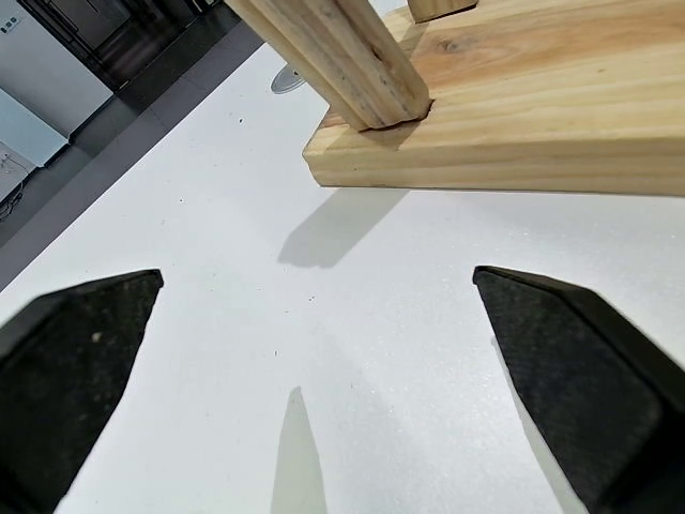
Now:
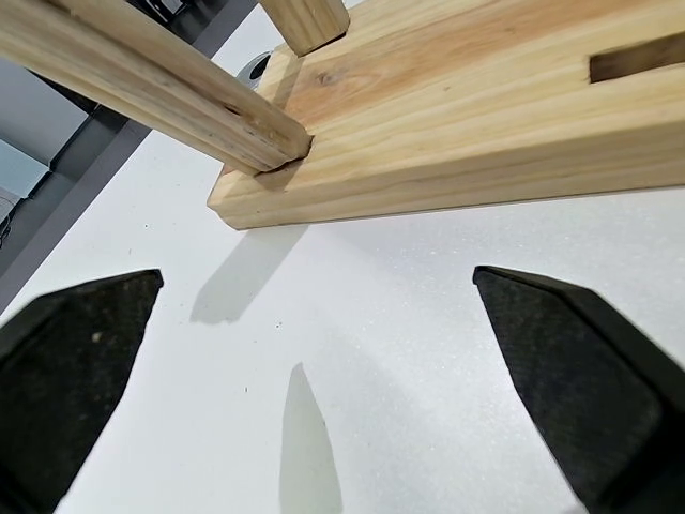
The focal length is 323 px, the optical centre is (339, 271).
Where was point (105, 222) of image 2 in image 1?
[134, 196]
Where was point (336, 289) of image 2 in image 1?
[367, 281]
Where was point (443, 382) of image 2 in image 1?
[468, 374]
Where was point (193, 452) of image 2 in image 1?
[215, 419]
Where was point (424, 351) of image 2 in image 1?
[451, 345]
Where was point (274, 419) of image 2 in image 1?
[299, 394]
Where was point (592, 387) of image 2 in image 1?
on the gripper
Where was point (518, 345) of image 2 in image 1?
on the gripper
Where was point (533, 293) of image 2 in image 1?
on the gripper
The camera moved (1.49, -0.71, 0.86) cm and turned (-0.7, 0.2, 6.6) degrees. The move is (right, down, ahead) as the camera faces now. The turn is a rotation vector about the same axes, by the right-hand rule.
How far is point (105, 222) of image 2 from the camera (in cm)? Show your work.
In image 1: (134, 196)
Lens distortion: small
Corrected for the turn = (134, 196) rotated by (0.7, -0.2, -6.6) degrees = (124, 216)
Disparity in x = 124 - 105 = 19 px
Pixels from centre = 124 - 339 = -215 px
Depth = (focal length * move right - pixels from centre * move ahead) / disparity = (323 * 1.49 - (-215) * 0.86) / 19 = (481.27 - (-184.9)) / 19 = 666.17 / 19 = 35.1 cm
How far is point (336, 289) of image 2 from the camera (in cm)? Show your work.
In image 1: (367, 281)
Lens distortion: small
Corrected for the turn = (367, 281) rotated by (0.7, -0.2, -6.6) degrees = (367, 274)
Disparity in x = 367 - 336 = 31 px
Pixels from centre = 367 - 339 = 28 px
Depth = (focal length * move right - pixels from centre * move ahead) / disparity = (323 * 1.49 - 28 * 0.86) / 31 = (481.27 - 24.08) / 31 = 457.19 / 31 = 14.7 cm
